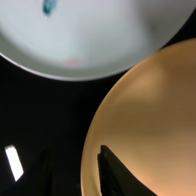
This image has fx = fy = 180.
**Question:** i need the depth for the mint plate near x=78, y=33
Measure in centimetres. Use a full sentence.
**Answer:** The mint plate near x=78, y=33 has a depth from the camera of 13.8 centimetres.

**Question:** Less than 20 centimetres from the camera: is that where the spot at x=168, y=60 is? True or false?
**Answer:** true

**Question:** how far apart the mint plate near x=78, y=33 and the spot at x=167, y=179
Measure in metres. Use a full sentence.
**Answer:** In the real scene, the mint plate near x=78, y=33 and the spot at x=167, y=179 are separated by 0.132 metres, point to point.

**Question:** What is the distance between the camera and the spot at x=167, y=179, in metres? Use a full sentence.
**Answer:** Seen from the camera, the spot at x=167, y=179 lies at a depth of 0.143 metres.

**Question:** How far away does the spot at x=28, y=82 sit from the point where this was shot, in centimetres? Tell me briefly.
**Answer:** The depth of the spot at x=28, y=82 is 14.3 centimetres.

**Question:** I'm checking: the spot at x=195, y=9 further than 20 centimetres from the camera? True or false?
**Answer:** false

